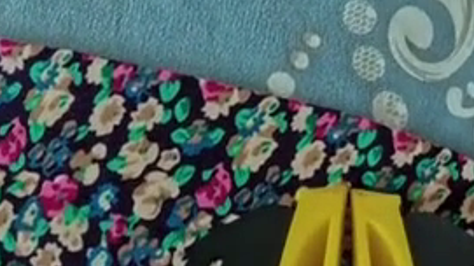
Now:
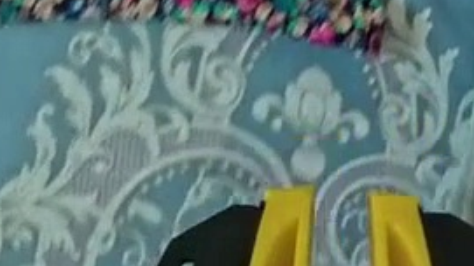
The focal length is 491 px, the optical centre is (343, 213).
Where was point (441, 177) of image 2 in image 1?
out of view
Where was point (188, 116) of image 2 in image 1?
out of view
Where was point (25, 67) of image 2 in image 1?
out of view
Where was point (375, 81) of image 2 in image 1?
out of view
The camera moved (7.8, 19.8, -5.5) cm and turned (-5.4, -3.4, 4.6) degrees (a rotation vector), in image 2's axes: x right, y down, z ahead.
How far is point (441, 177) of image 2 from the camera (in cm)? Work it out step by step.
Same point in image 1: out of view, so can't triangulate
Estimated depth ≈ 26.8 cm
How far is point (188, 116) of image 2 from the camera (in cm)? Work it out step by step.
Same point in image 1: out of view, so can't triangulate
Estimated depth ≈ 22.8 cm
